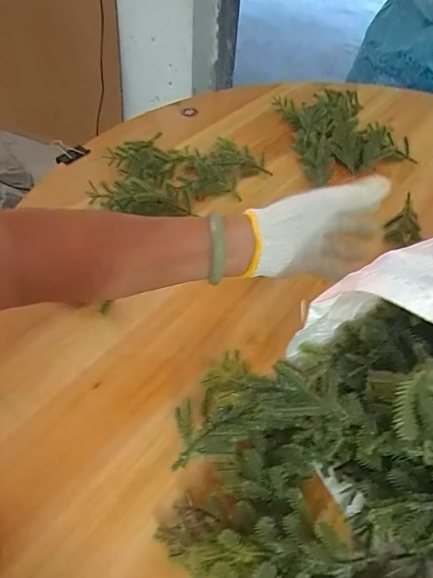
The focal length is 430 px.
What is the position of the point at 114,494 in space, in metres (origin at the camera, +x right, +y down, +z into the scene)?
(-0.090, 0.180, 0.374)

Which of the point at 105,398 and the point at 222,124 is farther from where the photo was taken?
the point at 222,124

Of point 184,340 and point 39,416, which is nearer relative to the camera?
point 39,416

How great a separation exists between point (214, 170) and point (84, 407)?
15.89 inches

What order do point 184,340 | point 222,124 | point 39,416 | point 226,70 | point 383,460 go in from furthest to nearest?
point 226,70, point 222,124, point 184,340, point 39,416, point 383,460

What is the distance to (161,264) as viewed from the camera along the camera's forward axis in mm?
378

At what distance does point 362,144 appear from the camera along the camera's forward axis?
0.717 metres

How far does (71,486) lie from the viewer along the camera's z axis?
1.226 feet

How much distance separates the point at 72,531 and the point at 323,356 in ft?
0.827

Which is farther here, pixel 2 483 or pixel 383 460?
pixel 2 483

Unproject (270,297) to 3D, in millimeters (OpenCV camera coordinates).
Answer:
(67, 10, 532)

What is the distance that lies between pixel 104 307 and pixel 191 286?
11.1 centimetres

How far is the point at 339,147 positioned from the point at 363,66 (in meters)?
0.590

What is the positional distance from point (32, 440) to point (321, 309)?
294 mm

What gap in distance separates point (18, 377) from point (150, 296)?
0.166 metres

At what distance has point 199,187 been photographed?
0.642 meters

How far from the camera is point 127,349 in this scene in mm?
471

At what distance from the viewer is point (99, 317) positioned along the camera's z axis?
49.3 cm

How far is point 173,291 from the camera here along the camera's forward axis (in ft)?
1.725

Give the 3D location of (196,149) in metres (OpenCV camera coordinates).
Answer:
(-0.035, -0.237, 0.725)

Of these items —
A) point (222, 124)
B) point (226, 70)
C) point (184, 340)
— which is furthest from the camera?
point (226, 70)

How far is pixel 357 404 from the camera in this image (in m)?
0.320

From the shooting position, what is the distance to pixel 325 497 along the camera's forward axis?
385 mm
